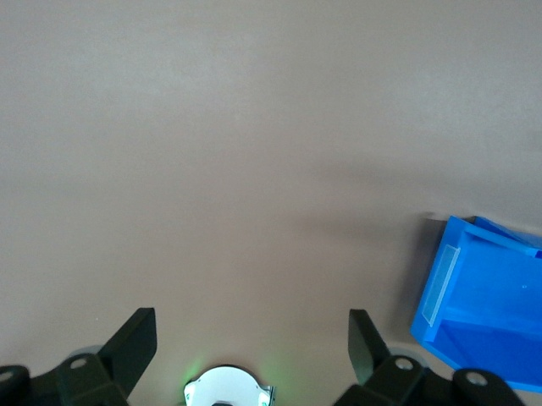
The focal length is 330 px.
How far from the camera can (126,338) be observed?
121mm

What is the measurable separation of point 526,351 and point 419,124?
0.470 metres

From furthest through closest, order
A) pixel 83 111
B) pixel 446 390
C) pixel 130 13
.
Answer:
pixel 83 111
pixel 130 13
pixel 446 390

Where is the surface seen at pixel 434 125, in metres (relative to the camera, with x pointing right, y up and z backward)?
(0.276, 0.139, -0.558)

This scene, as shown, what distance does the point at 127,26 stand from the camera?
533 mm

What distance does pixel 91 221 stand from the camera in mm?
623

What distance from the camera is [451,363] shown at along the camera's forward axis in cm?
55.8

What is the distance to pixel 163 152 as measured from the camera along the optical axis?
583 millimetres

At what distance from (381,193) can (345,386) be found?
1.401ft

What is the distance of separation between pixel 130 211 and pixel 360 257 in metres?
0.442

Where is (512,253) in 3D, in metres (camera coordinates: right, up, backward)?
(0.446, -0.087, -0.606)

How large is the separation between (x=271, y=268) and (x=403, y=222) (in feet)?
0.859

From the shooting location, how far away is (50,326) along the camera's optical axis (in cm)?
68.7

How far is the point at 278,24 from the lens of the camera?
52.6 centimetres

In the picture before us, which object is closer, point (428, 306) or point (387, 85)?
point (387, 85)

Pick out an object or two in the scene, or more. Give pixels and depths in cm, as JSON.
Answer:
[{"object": "table", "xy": [252, 339], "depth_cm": 67.8}]

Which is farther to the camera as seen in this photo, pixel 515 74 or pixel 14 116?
pixel 14 116

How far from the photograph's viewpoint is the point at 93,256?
0.642m
